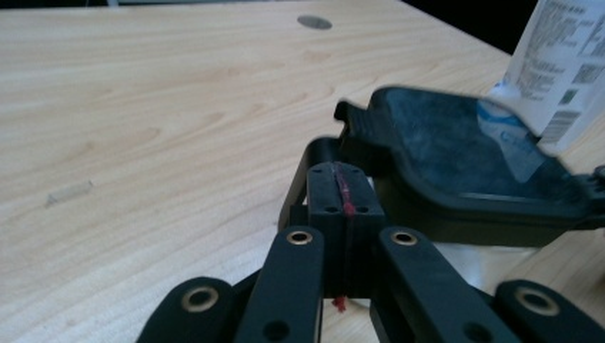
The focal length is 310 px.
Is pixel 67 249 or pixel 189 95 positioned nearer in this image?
pixel 67 249

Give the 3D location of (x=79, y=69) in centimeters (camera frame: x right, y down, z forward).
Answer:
(-18.7, -8.6, 25.8)

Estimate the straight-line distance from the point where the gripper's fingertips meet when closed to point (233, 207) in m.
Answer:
0.090

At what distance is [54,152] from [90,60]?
0.120 m

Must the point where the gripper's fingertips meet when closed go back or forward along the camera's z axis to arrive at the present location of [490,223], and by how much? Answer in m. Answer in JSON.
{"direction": "back", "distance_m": 0.029}

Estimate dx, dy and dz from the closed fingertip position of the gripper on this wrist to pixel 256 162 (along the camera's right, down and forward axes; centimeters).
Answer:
(-4.2, -1.3, 10.3)

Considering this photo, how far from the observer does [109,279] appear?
0.145 metres

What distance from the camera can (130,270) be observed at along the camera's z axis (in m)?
0.149

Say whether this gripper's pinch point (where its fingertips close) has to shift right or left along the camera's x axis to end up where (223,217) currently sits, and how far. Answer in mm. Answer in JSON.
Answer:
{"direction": "left", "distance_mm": 56}

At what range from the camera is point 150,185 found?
18.7 centimetres

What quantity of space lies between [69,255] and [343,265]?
5.69 inches

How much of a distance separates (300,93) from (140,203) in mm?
170

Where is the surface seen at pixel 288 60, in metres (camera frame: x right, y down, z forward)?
(-0.013, -0.119, 0.332)

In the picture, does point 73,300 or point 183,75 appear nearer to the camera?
point 73,300

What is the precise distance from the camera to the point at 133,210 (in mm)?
172

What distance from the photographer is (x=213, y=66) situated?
0.976 ft

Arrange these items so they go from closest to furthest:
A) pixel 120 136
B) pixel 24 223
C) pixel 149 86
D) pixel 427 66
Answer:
pixel 24 223 < pixel 120 136 < pixel 149 86 < pixel 427 66

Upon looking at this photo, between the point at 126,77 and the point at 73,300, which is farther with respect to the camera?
the point at 126,77

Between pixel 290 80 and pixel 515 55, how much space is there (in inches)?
7.73

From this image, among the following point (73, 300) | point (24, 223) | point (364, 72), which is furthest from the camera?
point (364, 72)

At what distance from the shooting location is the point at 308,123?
0.845ft

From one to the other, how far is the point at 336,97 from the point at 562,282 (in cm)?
21.4

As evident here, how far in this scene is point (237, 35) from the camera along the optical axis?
1.170 ft

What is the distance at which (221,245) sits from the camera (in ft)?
0.548

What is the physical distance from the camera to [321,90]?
29.8 centimetres

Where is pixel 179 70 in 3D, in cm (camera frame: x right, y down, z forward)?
(-11.2, -9.2, 28.2)

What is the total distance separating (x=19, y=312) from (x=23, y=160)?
3.83 inches
